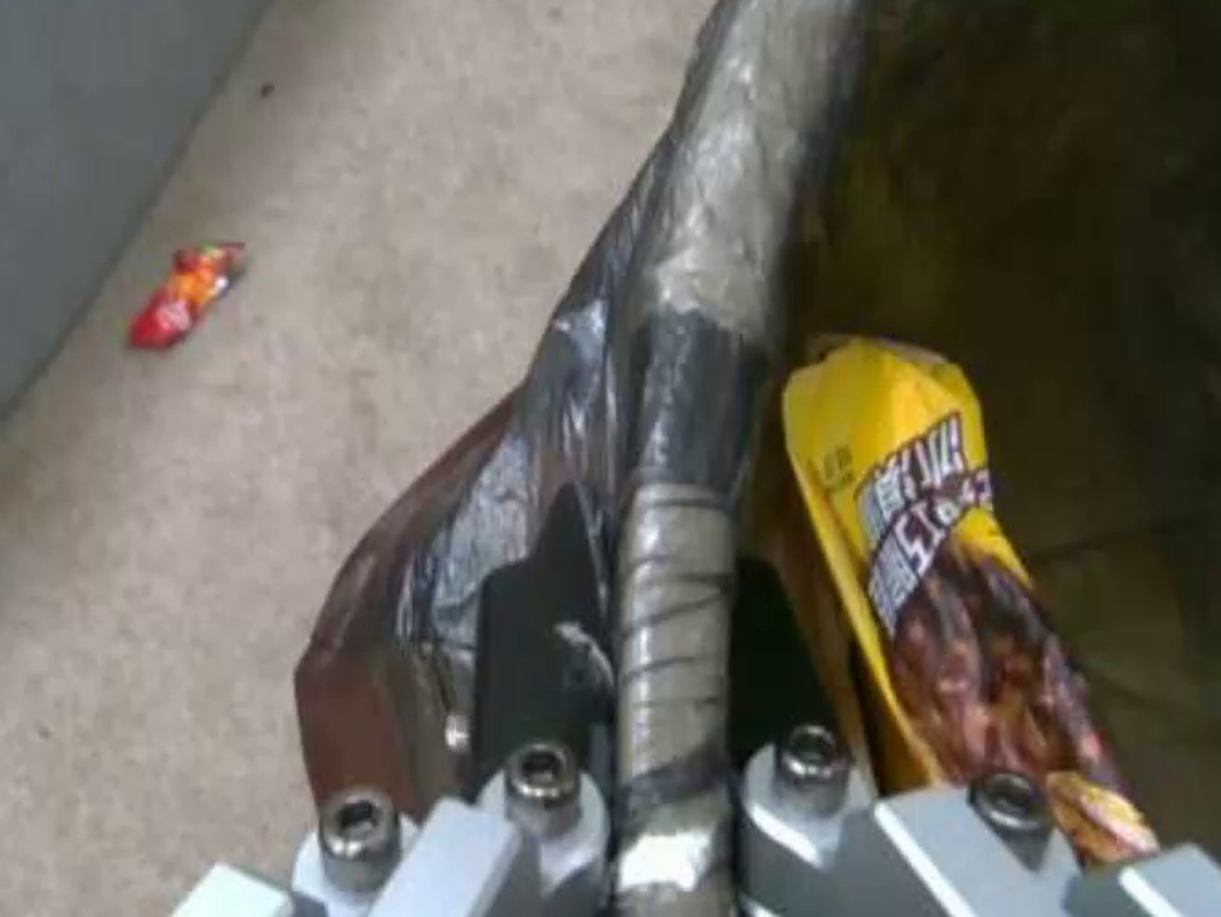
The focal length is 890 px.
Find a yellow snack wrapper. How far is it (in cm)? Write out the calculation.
Pixel: (979, 694)
Opposite edges: (860, 650), (1028, 582)
Apparent size = sqrt((1028 - 860)^2 + (650 - 582)^2) = 181 px
Real size ≈ 4.3 cm
Distance from the camera = focal length * real size / apparent size = 890 * 4.3 / 181 = 21.1 cm
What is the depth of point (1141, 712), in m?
0.237
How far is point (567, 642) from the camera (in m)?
0.111
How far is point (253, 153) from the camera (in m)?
0.636
